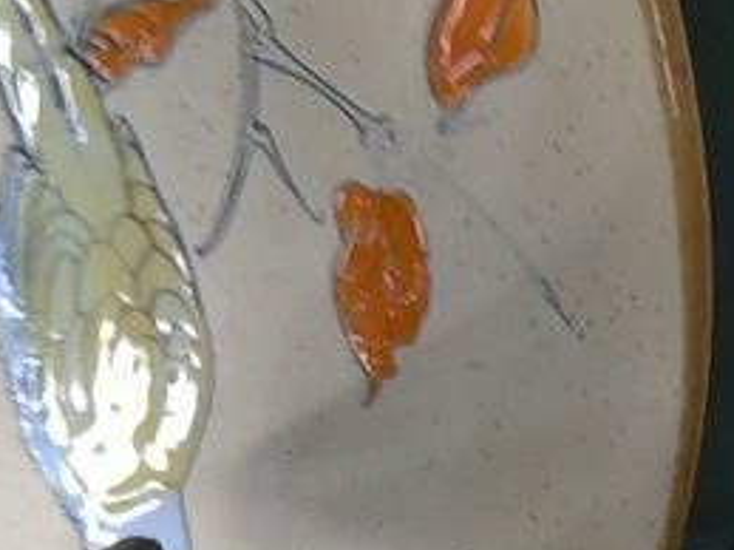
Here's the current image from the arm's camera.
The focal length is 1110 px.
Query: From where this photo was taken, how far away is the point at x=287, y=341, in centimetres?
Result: It's 15.1 cm away.
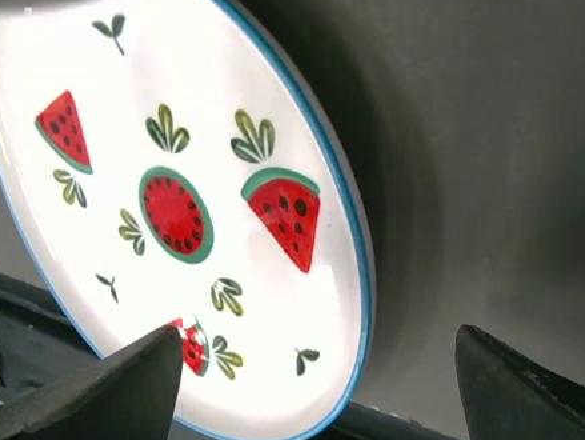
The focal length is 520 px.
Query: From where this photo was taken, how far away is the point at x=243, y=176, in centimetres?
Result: It's 18.2 cm away.
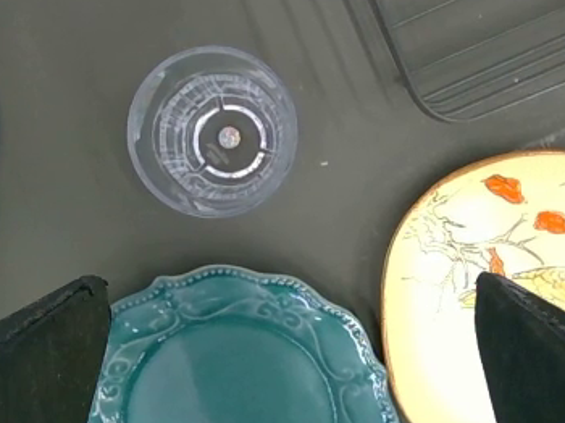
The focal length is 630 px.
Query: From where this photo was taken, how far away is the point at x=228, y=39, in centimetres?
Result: It's 39.2 cm away.
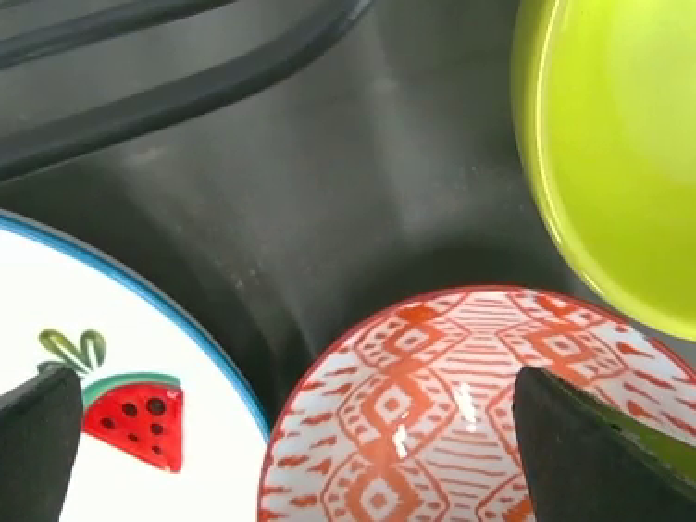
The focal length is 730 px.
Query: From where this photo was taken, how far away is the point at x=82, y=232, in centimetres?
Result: It's 18.5 cm away.
